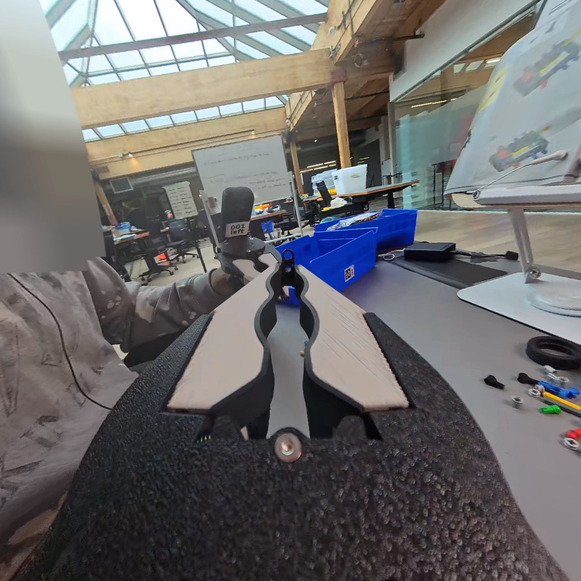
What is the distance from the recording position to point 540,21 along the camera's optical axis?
33.1 centimetres

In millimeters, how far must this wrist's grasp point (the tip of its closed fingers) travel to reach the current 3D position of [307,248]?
598

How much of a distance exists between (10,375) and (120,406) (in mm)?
266

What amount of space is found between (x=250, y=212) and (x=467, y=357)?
1.158 ft

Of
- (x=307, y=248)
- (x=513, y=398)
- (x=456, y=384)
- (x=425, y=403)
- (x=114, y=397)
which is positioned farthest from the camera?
(x=307, y=248)

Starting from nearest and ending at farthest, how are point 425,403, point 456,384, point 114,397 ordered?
point 425,403, point 456,384, point 114,397

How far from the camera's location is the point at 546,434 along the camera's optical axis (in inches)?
7.76

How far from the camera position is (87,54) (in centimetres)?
403.8

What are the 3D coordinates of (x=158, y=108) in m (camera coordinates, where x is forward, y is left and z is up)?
(4.607, 2.502, 3.434)

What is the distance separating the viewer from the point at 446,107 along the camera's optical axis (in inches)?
173.25

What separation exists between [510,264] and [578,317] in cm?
22.8

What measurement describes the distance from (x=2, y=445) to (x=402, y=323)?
45.8 cm

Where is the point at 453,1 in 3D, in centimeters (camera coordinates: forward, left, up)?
(365.3, -243.8, 432.9)

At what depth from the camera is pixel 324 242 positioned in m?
0.749

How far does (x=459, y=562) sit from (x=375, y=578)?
0.045 ft

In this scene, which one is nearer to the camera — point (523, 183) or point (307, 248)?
point (523, 183)

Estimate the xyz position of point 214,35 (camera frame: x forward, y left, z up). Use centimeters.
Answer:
(422.9, 132.1, 442.4)

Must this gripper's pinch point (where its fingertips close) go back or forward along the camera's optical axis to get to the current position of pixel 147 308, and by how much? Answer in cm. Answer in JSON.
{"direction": "forward", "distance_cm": 32.6}

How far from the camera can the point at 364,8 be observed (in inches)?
144.82

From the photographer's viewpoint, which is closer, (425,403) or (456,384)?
(425,403)

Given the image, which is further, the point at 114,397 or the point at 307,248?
the point at 307,248

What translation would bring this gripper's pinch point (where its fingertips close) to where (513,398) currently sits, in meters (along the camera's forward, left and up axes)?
(0.071, -0.205, -0.113)

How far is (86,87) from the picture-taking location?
4315 millimetres

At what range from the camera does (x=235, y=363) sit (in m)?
0.075

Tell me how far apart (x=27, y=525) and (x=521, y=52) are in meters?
0.751

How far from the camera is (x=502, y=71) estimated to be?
0.356 m

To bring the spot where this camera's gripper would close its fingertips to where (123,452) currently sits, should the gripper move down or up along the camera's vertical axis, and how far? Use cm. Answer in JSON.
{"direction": "down", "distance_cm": 5.0}
